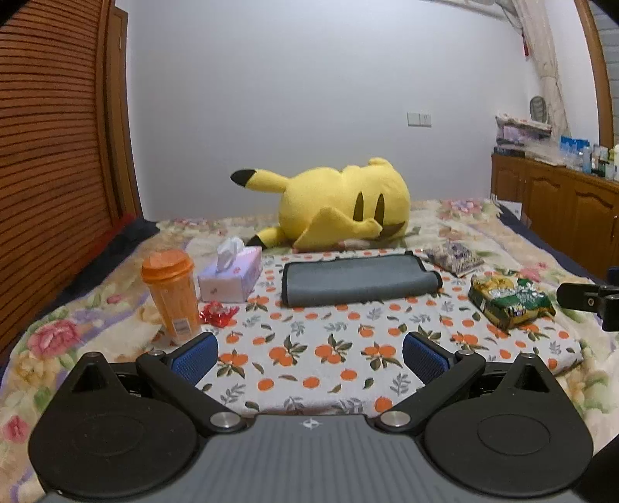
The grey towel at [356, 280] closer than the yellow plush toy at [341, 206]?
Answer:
yes
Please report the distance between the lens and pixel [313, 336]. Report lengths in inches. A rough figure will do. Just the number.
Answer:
17
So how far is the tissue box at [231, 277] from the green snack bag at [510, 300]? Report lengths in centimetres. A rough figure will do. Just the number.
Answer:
49
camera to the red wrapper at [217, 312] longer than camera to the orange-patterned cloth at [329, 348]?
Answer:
yes
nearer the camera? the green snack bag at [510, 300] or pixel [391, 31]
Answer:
green snack bag at [510, 300]
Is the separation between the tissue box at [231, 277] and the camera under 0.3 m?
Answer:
no
